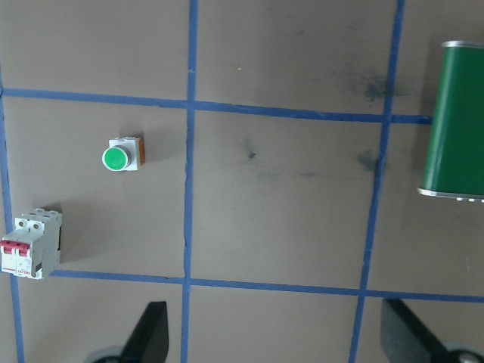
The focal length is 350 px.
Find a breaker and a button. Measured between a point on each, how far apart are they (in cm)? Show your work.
Breaker: at (30, 243), depth ≈ 40.2 cm
Button: at (122, 156), depth ≈ 38.6 cm
Offset in the image plane ≈ 15.0 cm
Depth offset = 40.2 - 38.6 = 1.6 cm
Straight-line distance = √(offset in the image plane² + depth offset²) = √(15.0² + 1.6²) = 15.1 cm
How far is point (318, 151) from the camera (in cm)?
44.3
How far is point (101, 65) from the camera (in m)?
0.423
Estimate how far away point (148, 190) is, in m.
0.454
